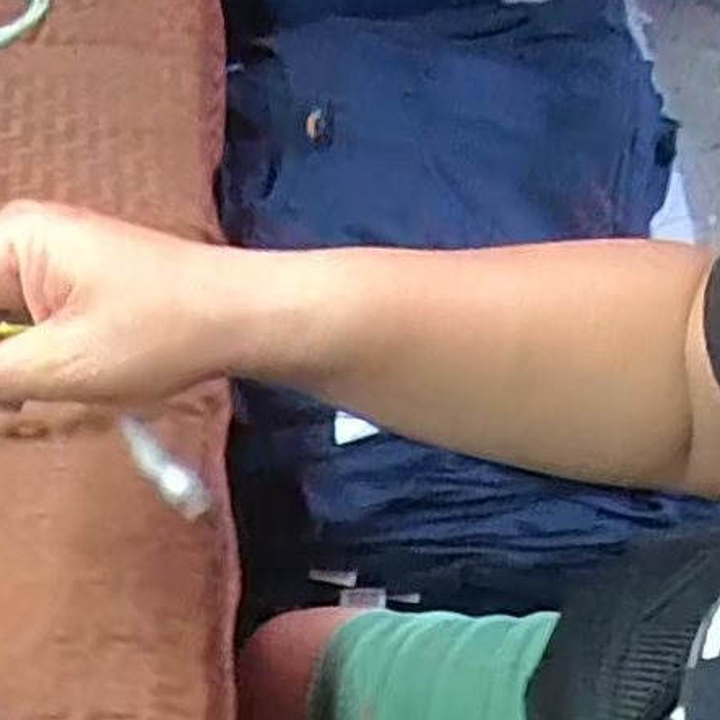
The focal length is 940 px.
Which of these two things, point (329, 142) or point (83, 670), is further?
point (329, 142)

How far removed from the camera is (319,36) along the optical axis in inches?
33.96

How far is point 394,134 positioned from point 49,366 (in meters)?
0.601

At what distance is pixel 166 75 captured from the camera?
1.964 ft

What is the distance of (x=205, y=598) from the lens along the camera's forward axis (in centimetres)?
37.9

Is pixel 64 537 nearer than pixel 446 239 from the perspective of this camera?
Yes

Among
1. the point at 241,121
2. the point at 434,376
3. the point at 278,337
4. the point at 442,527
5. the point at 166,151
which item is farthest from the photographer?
the point at 241,121

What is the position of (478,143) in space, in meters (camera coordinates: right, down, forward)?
(0.102, -0.188, 0.834)

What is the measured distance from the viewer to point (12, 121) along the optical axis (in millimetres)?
570

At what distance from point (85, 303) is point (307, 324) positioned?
2.76 inches

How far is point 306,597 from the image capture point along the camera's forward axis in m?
0.696

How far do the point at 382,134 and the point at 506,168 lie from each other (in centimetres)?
11.3

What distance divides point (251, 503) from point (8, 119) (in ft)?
0.973

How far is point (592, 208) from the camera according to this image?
0.881m

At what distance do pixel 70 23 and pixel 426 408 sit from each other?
438 millimetres

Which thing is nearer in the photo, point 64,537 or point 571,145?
point 64,537

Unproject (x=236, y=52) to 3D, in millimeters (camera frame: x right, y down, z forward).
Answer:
(-114, -283, 871)

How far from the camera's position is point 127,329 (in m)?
0.269

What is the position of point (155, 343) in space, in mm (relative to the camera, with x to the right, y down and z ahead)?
(-60, -5, 272)

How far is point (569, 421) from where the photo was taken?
34.5 cm

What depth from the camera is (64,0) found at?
0.645m

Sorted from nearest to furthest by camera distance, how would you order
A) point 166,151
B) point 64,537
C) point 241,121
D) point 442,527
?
point 64,537, point 166,151, point 442,527, point 241,121

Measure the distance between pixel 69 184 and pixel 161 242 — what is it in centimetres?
28.1
